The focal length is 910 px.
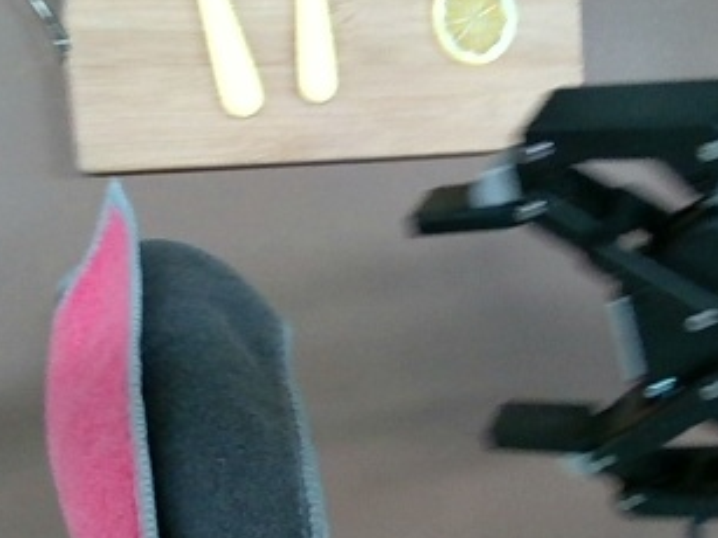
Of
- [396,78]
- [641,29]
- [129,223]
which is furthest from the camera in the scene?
[641,29]

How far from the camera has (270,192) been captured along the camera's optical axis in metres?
0.551

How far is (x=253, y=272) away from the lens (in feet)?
1.800

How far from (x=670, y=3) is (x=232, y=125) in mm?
365

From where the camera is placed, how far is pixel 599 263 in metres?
0.295

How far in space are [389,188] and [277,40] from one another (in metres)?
0.116

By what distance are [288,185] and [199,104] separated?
0.240ft

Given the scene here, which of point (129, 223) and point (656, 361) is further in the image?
point (656, 361)

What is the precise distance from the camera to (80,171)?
499mm

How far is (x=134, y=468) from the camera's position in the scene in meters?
0.180

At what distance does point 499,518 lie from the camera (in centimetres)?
64.0

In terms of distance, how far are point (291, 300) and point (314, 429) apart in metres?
0.084

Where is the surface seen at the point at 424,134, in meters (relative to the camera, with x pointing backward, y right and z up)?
(-0.596, 0.042, 0.086)

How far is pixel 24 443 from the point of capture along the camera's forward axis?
1.604 ft

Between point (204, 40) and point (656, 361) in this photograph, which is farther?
point (204, 40)

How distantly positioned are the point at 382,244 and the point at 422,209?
254 millimetres

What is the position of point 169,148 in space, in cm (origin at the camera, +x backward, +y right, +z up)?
(-51.7, -10.8, 6.8)

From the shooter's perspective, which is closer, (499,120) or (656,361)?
(656,361)

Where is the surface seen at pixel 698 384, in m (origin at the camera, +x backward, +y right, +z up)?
(-0.288, 0.107, -0.037)

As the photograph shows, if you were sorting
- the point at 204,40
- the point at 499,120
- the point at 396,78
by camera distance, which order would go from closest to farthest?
the point at 204,40 < the point at 396,78 < the point at 499,120

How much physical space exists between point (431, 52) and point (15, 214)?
0.914 feet

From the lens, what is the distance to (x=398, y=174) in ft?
1.943

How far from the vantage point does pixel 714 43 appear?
0.722 m
